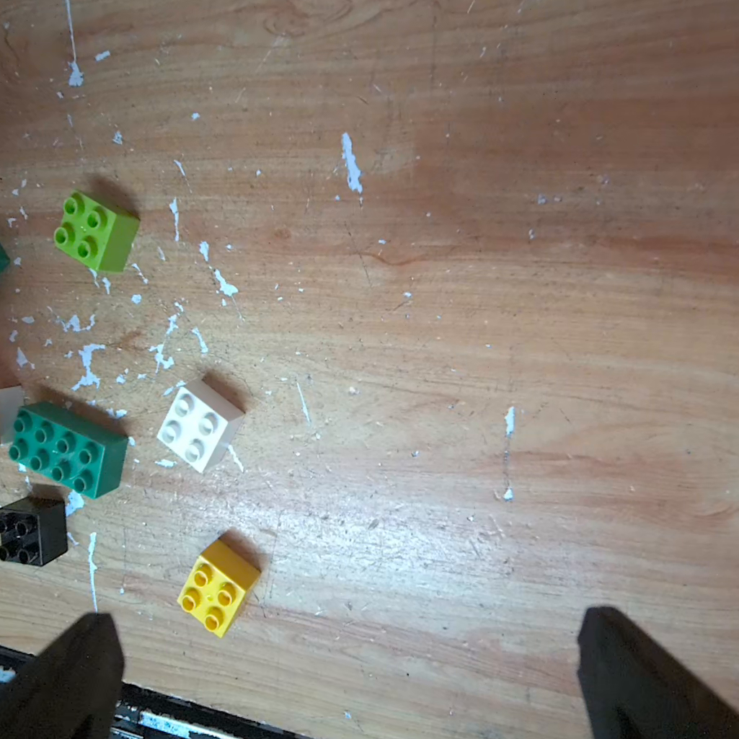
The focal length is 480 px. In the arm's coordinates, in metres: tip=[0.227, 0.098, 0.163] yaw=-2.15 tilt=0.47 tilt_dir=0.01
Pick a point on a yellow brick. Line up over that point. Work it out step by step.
Yellow brick: at (221, 579)
Going straight down, the gripper lands at: (435, 446)
Gap right in the picture: about -0.110 m
Gap up in the picture: about -0.072 m
Picture right, in the arm's axes = (cos(yaw), sin(yaw)) = (cos(-2.15), sin(-2.15)) = (-0.547, -0.837)
Picture up, in the arm's axes = (-sin(yaw), cos(yaw)) = (0.837, -0.547)
Move = gap right * picture right + gap up * picture up = -0.110 * (-0.547, -0.837) + (-0.072) * (0.837, -0.547) = (0.000, 0.131) m
Target = tip + move = (0.227, 0.098) + (0.000, 0.131) = (0.227, 0.229) m
Length of the move = sqrt(0.000^2 + 0.131^2) = 0.131 m
Lined up to begin with (within 0.02 m)? 0.131 >= 0.02, so no
